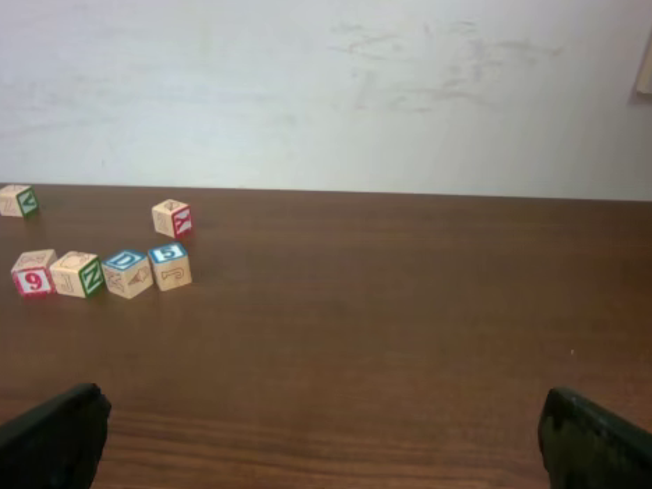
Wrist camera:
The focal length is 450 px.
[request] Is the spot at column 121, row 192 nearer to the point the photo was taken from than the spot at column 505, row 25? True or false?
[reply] False.
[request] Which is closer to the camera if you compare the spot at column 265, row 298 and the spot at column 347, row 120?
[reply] The spot at column 265, row 298, it seems.
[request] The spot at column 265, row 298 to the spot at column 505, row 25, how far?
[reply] My estimate is 41 centimeters.
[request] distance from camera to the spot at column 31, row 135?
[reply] Roughly 61 centimeters from the viewpoint.
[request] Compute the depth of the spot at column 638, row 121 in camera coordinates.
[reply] The depth is 56 centimeters.
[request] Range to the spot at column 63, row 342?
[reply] It's about 36 centimeters away.
